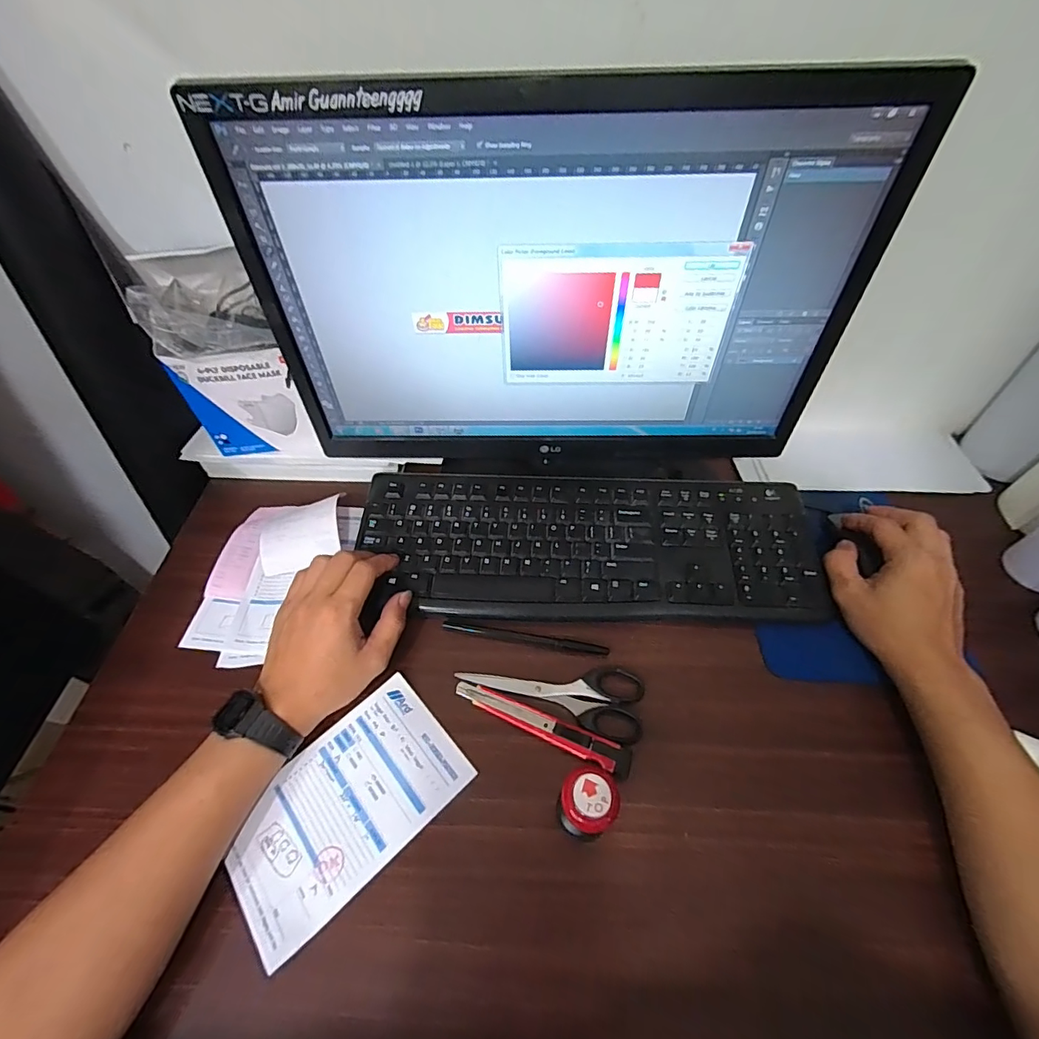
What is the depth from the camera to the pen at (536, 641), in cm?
42.2
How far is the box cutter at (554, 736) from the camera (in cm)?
37.3
